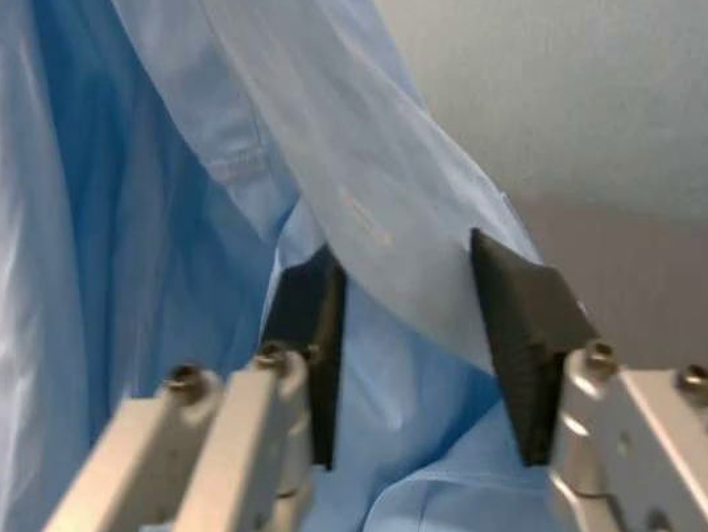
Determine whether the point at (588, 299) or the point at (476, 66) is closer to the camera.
The point at (588, 299)
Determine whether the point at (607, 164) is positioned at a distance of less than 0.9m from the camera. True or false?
True
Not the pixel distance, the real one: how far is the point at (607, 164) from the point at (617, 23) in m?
0.11m
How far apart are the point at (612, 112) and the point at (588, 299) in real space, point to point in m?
0.17m
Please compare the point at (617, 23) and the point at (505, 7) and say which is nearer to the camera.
The point at (617, 23)
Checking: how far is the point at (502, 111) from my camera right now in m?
0.52m
